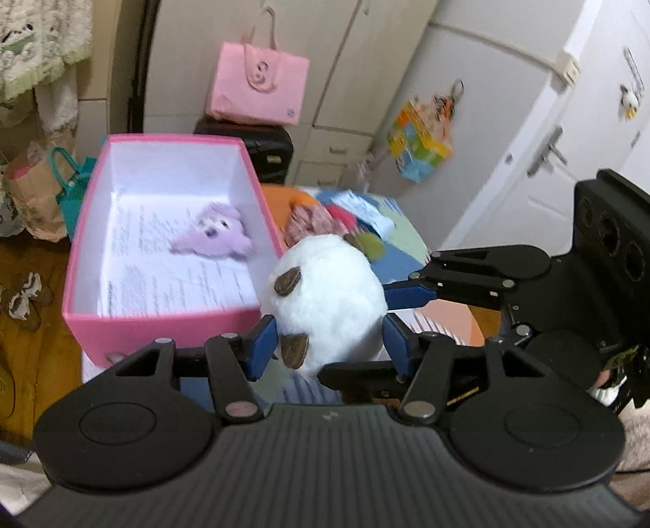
Prompt: Which of point (547, 82) and point (149, 59) is the camera farther from?
Response: point (149, 59)

Prompt: How far does the camera sit from point (176, 296) in mm? Leave out the unit.
Response: 321

Prompt: What is the range offset of point (373, 149) behind point (212, 315) in mm? Leave out the unit.
Response: 1215

Prompt: What's the distance to point (141, 198) from the camera position in mm? Leave out the unit.
Response: 397

Prompt: Can you tell how far point (153, 65) is from the camera in mm? Leave out the unit.
Response: 747

Prompt: What's the spatial distance between point (373, 149) and point (153, 65) in mm? Leave out the unit.
Response: 1061

